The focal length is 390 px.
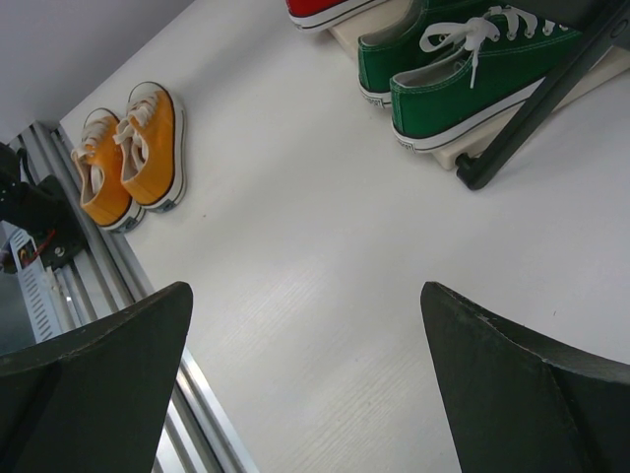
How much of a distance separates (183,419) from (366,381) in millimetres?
193

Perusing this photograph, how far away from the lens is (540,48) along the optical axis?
1.120 feet

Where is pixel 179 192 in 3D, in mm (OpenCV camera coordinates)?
(-181, -63, 515)

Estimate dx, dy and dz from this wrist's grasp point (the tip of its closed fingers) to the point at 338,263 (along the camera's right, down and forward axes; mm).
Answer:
(28, 4, 251)

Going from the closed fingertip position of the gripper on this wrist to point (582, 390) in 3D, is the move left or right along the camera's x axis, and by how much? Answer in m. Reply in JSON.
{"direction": "right", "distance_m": 0.047}

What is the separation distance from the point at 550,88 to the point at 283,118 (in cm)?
32.1

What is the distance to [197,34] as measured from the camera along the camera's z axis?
2.283 feet

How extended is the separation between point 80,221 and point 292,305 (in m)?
0.39

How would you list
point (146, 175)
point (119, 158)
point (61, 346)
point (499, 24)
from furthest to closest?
1. point (119, 158)
2. point (146, 175)
3. point (499, 24)
4. point (61, 346)

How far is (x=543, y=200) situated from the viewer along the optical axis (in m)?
0.35

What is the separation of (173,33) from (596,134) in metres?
0.71

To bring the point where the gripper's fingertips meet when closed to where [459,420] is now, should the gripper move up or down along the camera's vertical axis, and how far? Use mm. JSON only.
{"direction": "down", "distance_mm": 33}

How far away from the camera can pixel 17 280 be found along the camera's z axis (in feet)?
1.87

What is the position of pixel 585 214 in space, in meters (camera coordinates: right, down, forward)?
(0.238, -0.022, 0.336)

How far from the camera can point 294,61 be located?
565 millimetres

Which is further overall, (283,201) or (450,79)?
(283,201)

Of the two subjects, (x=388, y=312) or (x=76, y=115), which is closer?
(x=388, y=312)

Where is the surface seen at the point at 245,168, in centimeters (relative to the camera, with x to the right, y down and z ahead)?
(-9.1, -9.4, 50.6)

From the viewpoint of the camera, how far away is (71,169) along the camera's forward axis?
0.68 metres

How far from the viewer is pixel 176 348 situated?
0.13 m

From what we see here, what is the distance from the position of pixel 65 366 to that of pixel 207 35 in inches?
28.94

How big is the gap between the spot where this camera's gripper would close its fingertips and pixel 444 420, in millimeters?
228

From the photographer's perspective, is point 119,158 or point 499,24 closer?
point 499,24

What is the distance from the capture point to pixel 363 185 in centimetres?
43.0

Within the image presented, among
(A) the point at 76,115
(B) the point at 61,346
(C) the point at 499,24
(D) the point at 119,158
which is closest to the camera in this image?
(B) the point at 61,346

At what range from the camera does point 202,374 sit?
40.1cm

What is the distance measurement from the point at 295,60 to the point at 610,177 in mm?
424
